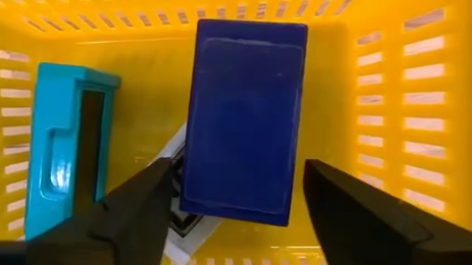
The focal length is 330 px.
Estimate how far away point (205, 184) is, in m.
0.10
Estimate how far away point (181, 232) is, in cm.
12.0
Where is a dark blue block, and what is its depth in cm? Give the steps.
Location: (243, 118)
Edges: (232, 219), (253, 22)
Apparent size = √((253 - 232)² + (219 - 22)²) = 198 px
Real size ≈ 5.7 cm
Depth = focal length · real size / apparent size = 330 · 5.7 / 198 = 9.5 cm
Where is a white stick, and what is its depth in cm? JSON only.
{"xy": [184, 225], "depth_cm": 12.0}
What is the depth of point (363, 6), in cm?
11.1
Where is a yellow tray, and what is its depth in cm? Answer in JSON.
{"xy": [450, 88], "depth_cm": 8.2}
